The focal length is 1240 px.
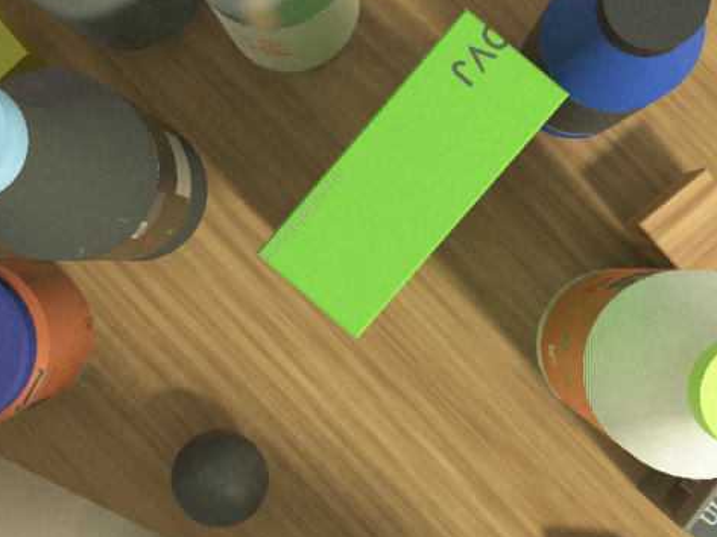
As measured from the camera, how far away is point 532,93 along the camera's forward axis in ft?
1.116

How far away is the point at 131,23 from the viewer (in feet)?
1.524

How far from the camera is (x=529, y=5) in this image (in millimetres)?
515

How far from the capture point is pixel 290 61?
1.566ft

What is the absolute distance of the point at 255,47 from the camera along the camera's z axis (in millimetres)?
455
